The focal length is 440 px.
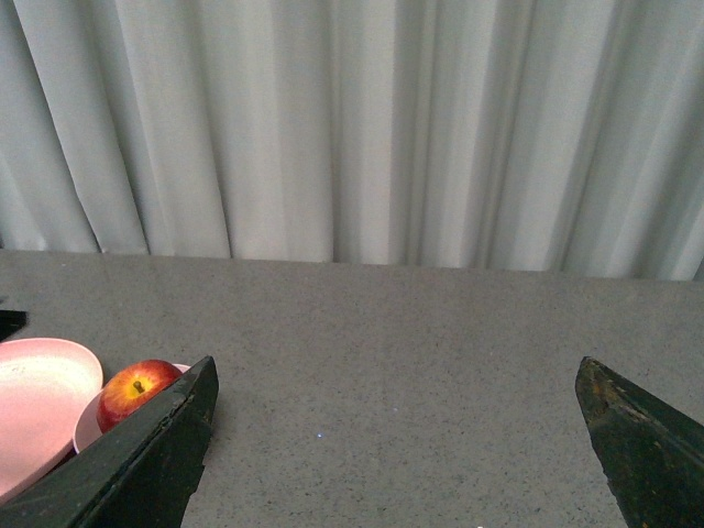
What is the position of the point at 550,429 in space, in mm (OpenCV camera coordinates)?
(198, 161, 436)

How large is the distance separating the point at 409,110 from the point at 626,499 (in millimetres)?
610

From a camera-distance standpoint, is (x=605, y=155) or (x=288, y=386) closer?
(x=288, y=386)

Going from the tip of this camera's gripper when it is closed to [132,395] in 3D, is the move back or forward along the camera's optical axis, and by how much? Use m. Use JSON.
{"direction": "forward", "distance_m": 0.261}

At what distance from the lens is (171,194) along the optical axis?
0.681m

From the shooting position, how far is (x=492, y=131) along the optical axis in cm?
63.5

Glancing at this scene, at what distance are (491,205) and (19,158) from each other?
0.744 metres

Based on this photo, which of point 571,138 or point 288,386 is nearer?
point 288,386

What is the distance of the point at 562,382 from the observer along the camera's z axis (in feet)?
1.620

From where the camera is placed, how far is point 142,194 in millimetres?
714

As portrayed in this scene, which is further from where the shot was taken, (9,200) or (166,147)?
(9,200)

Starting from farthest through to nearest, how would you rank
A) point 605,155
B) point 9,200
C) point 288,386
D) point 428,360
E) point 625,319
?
point 9,200 → point 605,155 → point 625,319 → point 428,360 → point 288,386

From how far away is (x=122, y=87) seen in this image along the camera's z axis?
624mm

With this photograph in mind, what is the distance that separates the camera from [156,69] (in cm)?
57.9

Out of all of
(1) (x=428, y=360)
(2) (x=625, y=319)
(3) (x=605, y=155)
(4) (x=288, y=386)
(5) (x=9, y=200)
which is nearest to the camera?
(4) (x=288, y=386)

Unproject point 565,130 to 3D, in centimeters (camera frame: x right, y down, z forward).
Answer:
(30.0, -19.6, 61.2)

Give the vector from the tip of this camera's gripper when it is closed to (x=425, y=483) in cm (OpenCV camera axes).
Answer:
(5.6, 16.8, 28.6)

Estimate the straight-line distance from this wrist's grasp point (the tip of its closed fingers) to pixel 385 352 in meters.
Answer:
0.446

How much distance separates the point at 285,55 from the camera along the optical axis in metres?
0.570

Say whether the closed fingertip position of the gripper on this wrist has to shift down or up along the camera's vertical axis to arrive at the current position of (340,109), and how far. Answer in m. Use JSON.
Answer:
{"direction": "up", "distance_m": 0.257}

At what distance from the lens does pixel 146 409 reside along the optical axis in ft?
0.259

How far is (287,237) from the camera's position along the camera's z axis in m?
0.719

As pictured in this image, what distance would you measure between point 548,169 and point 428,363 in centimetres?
35.5

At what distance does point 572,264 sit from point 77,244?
0.864 m

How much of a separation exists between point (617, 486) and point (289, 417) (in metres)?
0.400

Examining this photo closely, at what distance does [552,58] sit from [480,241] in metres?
0.289

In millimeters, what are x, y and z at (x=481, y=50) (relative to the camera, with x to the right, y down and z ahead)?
(169, -288, 570)
